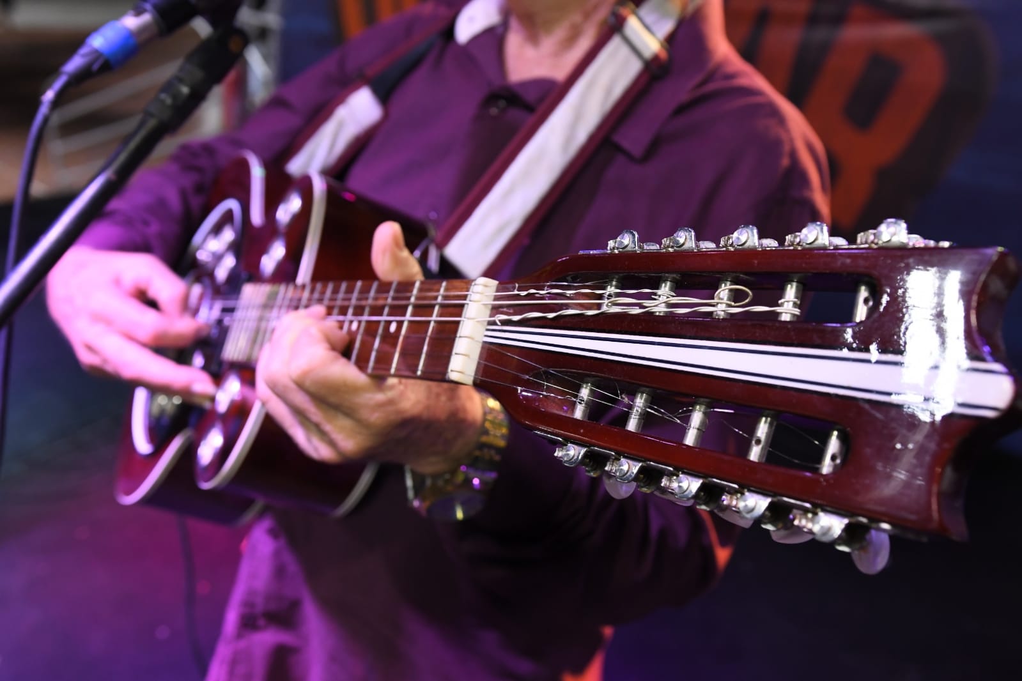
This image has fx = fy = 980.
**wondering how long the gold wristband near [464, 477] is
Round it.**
~3 inches

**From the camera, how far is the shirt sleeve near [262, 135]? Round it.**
~39 inches

